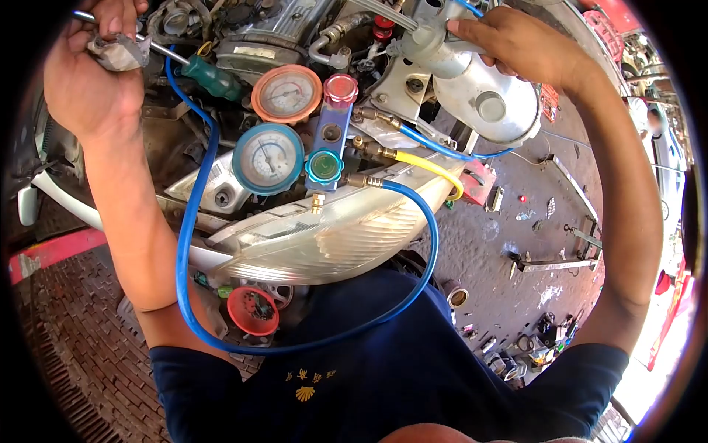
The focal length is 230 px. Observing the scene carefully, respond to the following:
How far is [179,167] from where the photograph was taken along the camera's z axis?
360 mm

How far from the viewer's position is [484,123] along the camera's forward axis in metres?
0.27

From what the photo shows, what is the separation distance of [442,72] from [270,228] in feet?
0.93

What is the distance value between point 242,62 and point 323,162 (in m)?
0.30

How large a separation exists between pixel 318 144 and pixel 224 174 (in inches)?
5.24

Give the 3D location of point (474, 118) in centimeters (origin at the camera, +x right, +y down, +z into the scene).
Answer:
(17.2, -14.5, 26.4)

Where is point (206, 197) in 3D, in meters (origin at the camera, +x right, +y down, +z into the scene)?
(-0.199, -0.033, 0.261)

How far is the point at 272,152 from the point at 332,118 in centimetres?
7.6

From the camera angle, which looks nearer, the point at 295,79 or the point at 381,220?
the point at 295,79

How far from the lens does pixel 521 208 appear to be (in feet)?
4.84

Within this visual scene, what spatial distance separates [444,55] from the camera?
182mm

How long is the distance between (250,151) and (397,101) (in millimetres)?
207

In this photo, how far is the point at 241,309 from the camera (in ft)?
4.34

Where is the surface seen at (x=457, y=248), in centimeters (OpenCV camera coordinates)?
(76.8, 19.5, 152.5)

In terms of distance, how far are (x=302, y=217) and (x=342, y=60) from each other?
23.5 centimetres

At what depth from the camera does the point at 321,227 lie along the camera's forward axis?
11.15 inches

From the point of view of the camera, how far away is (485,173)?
3.717 ft

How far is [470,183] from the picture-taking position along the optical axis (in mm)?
1186

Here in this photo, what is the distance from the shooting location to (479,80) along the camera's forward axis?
0.695ft
